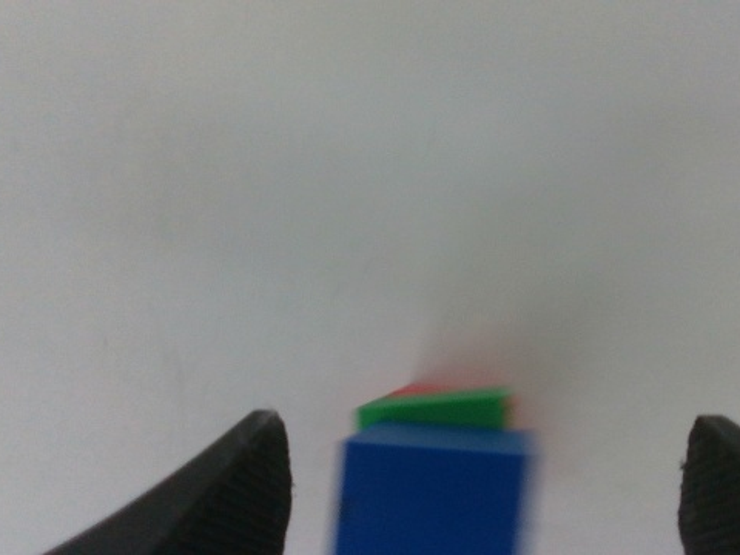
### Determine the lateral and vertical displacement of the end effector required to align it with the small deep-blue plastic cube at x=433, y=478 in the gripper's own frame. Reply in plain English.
The lateral and vertical move bringing the gripper in line with the small deep-blue plastic cube at x=433, y=478 is 1.0 centimeters to the left and 5.5 centimeters down.

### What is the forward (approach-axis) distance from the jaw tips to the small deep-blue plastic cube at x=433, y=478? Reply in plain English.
To be level with the small deep-blue plastic cube at x=433, y=478, the gripper must still advance 7.3 centimeters.

